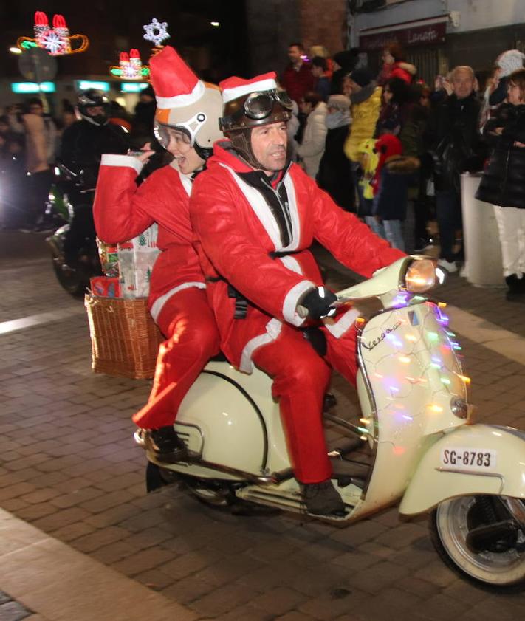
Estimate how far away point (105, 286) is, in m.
6.57
